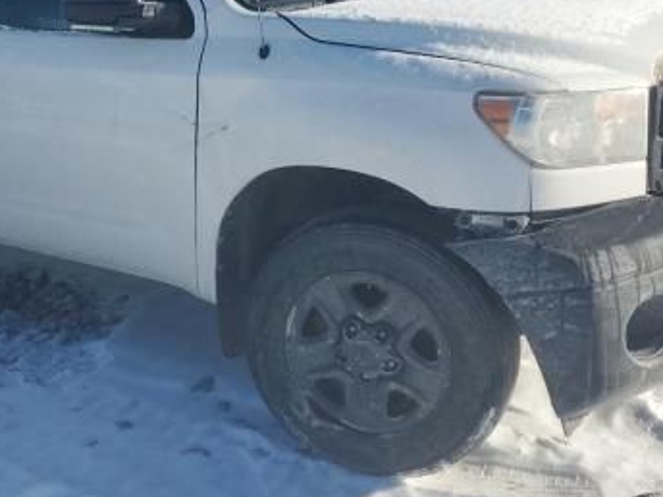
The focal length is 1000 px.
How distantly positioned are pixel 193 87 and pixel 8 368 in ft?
5.20

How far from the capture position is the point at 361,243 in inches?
119

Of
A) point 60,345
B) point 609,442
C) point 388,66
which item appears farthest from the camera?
point 60,345

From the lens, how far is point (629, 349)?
114 inches

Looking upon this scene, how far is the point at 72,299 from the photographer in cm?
483

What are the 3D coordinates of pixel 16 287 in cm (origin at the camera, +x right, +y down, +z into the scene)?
(-161, 20, 502)

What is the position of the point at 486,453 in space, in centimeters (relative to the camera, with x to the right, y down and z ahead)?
(50, 67, 339)

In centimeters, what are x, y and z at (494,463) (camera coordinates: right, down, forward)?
(52, 68, 333)

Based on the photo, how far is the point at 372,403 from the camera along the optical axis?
3173mm

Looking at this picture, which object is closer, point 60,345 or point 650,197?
point 650,197

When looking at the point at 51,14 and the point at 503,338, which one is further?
the point at 51,14

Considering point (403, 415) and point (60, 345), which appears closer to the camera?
point (403, 415)

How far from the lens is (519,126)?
8.86ft

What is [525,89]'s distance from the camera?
106 inches

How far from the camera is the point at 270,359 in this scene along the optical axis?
3.30 metres

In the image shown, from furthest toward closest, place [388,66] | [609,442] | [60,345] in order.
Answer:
[60,345], [609,442], [388,66]

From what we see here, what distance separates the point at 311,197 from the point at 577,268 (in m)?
1.01

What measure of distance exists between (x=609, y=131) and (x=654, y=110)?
0.55 ft

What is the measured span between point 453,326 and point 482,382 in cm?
18

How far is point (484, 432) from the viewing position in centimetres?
307

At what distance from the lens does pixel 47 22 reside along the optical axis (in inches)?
150

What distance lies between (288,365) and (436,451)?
538mm

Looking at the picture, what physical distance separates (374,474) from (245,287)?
30.2 inches
